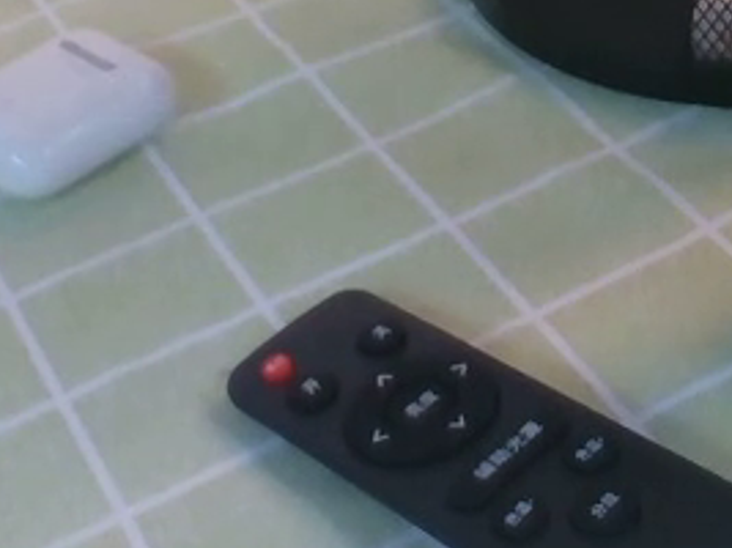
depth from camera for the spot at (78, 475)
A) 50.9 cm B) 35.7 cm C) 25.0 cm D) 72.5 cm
B
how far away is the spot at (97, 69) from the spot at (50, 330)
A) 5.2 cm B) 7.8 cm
B
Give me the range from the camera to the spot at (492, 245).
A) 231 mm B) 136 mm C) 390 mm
C
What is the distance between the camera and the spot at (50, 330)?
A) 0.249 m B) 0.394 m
B
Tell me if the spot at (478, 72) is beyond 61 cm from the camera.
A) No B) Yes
A
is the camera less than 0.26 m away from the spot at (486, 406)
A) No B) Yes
A
